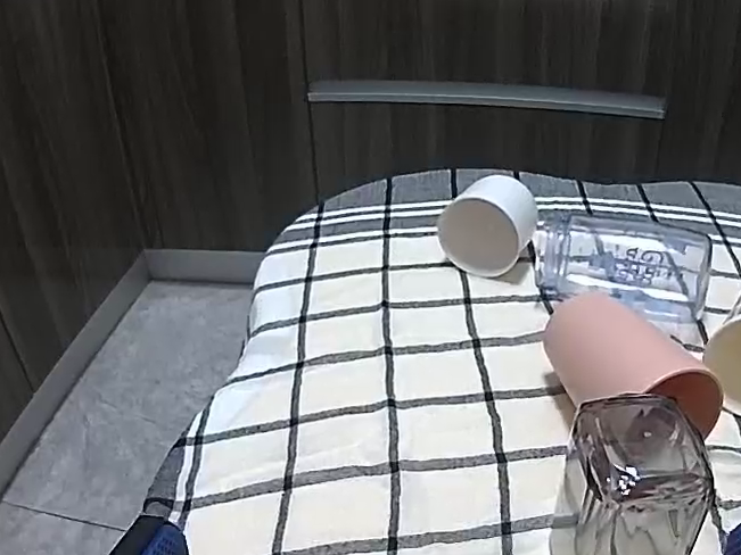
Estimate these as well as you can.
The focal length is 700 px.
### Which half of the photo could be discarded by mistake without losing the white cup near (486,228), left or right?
left

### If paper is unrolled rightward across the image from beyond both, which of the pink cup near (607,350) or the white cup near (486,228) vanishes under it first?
the white cup

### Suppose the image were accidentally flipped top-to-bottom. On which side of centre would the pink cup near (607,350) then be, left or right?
right

